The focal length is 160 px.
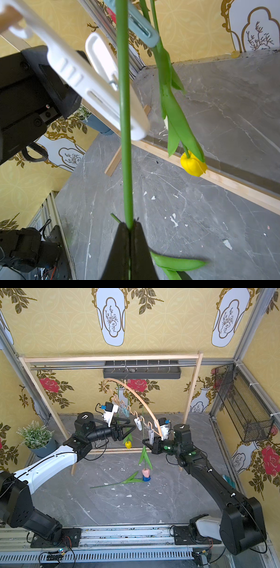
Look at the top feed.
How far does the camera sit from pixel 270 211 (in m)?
0.27

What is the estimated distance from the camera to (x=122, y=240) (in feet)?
0.25

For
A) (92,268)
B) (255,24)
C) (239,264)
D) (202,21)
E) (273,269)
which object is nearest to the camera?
(273,269)

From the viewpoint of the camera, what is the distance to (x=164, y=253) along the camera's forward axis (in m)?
0.32

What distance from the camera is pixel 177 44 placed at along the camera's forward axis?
594 millimetres

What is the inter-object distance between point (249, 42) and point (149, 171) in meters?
0.43

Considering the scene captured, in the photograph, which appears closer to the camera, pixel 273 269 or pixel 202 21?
pixel 273 269

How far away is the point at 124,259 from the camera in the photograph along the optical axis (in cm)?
6.7

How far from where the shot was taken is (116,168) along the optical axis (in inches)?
20.96

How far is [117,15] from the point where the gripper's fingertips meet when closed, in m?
0.10

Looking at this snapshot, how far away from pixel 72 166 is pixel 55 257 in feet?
1.27

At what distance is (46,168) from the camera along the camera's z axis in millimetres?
696

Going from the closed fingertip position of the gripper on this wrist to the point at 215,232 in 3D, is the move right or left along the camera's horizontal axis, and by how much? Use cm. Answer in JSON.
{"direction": "right", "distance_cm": 14.0}

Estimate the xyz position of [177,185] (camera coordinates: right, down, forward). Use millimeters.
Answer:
(85, 100, 376)

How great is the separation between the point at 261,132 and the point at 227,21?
304 mm

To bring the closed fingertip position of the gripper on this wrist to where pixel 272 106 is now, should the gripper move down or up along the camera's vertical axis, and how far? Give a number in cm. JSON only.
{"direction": "up", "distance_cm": 11.4}

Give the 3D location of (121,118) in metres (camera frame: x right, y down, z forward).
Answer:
(-0.008, -0.009, 0.068)

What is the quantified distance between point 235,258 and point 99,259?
308 millimetres

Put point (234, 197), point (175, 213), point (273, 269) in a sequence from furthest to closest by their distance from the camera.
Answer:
point (175, 213), point (234, 197), point (273, 269)

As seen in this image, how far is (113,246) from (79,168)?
661 mm

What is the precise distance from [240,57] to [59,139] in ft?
2.38

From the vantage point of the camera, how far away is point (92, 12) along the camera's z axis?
641 mm

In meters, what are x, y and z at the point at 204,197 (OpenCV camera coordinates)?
(0.128, 0.108, 0.330)

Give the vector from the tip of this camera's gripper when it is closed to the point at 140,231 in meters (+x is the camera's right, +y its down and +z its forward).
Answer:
(0.008, -0.008, -0.014)

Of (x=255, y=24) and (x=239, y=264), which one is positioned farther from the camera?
(x=255, y=24)

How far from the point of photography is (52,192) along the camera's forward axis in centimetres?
72.6

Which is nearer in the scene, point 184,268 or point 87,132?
point 184,268
